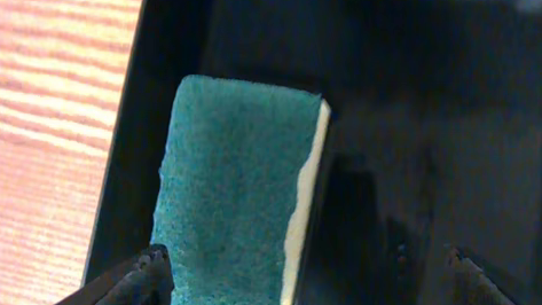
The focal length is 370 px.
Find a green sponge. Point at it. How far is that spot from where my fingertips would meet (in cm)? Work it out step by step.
Where the fingertips would meet: at (305, 266), depth ≈ 9.5 cm
Green sponge: at (240, 203), depth ≈ 12.2 cm
Forward = object depth − fingertip depth = 12.2 − 9.5 = 2.7 cm
Right of the fingertips ≈ -2.2 cm
Down from the fingertips ≈ -1.1 cm
Total distance = √(forward² + right² + down²) = √(2.7² + (-2.2)² + (-1.1)²) = 3.7 cm
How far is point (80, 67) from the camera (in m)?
0.183
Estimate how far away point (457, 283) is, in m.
0.091
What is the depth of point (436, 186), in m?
0.162
